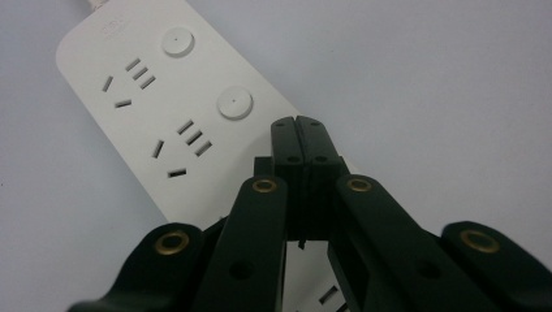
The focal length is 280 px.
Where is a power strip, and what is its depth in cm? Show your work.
Location: (182, 104)
Edge pixels: (119, 152), (226, 45)
Apparent span = √((226 − 119)² + (152 − 45)²) = 151 px
Actual span ≈ 6.6 cm
Depth = focal length × actual span / apparent span = 280 × 6.6 / 151 = 12.2 cm
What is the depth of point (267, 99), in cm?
11.8
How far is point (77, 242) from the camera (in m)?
0.142
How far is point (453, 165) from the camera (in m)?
0.132
